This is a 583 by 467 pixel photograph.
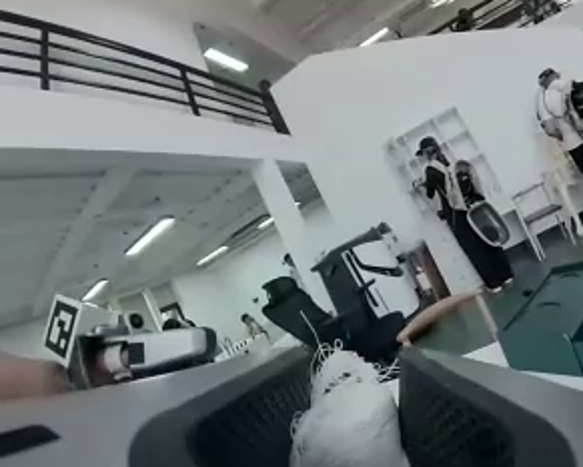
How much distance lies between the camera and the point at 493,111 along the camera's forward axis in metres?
2.63

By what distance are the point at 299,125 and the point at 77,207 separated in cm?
283.9

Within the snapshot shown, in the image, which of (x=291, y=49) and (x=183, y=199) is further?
(x=291, y=49)

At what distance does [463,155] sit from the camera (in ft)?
9.34

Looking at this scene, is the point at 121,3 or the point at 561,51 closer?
the point at 561,51

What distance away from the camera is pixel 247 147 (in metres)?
3.21

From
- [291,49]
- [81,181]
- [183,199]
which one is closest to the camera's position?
[81,181]

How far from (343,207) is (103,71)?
116.01 inches

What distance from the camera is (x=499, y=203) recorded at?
2.62 m

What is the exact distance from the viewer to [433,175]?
8.103 feet

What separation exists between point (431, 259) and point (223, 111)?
9.557 ft

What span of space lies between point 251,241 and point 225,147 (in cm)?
426.3

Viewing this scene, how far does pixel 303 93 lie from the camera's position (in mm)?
3896

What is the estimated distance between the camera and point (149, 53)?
2.73 m

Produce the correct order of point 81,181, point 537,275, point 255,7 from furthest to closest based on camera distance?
point 255,7 → point 81,181 → point 537,275

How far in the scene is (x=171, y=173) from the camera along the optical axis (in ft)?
10.98

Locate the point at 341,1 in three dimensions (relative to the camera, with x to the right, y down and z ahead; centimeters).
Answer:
(91.6, -516.2, 556.3)

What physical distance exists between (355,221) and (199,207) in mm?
2398

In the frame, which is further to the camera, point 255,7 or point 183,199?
point 255,7

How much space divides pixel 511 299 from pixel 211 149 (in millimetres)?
2927

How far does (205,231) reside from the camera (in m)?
5.85

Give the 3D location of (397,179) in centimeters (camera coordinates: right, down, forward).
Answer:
(121.5, -61.9, 330.1)

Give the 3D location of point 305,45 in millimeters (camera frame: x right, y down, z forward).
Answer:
(199, -4670, 6747)
